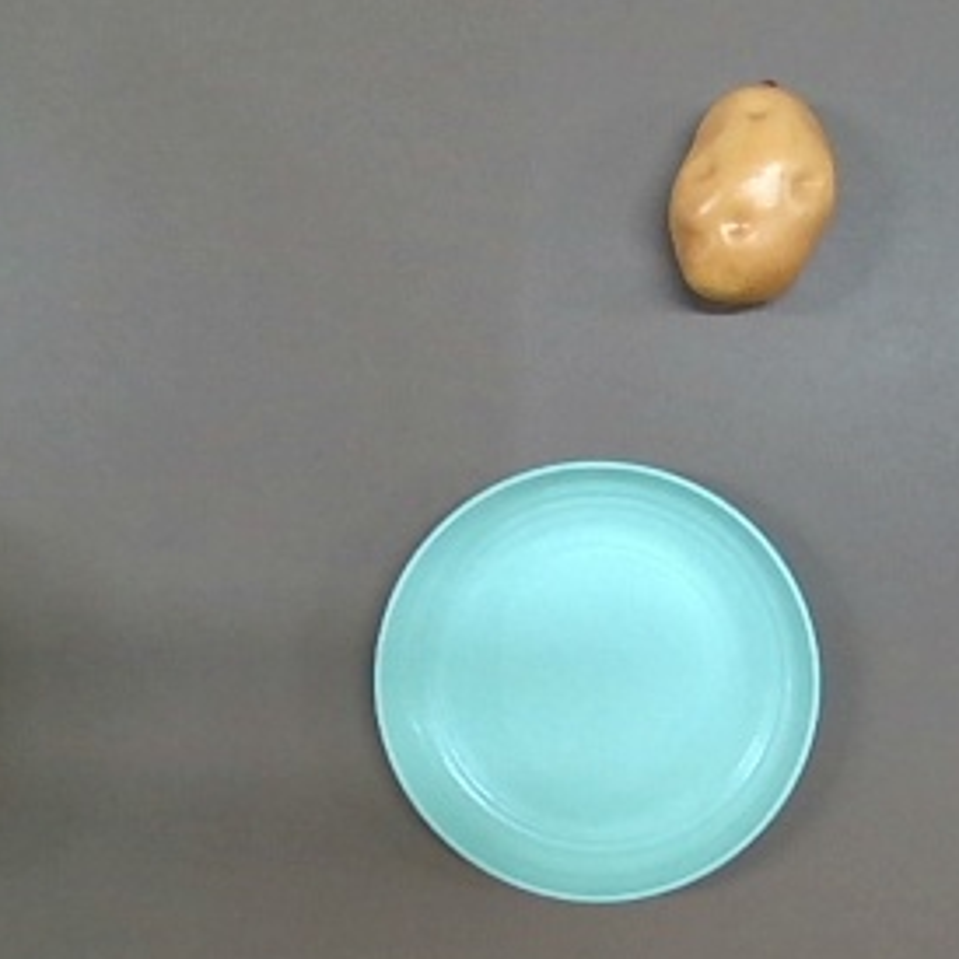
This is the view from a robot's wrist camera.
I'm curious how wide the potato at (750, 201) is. 6.4 cm.
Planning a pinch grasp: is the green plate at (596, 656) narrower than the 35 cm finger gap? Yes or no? Yes.
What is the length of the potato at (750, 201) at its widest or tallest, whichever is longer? 9.0 cm.
